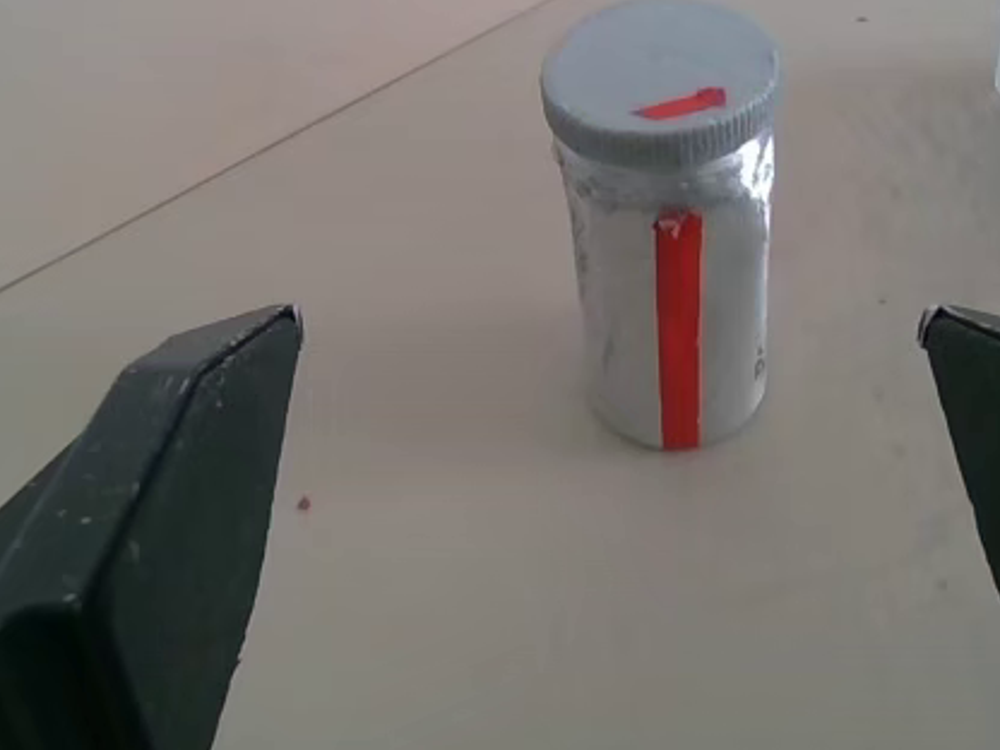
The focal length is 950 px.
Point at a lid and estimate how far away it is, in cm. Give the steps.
Position in the image: (659, 85)
Opposite edges: (542, 84), (777, 84)
Apparent size = 777 - 542 = 235 px
Actual size ≈ 4.5 cm
Distance from the camera = focal length · actual size / apparent size = 950 · 4.5 / 235 = 18.2 cm
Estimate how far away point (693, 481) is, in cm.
23.8
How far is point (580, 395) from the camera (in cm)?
25.9
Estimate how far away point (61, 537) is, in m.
0.06
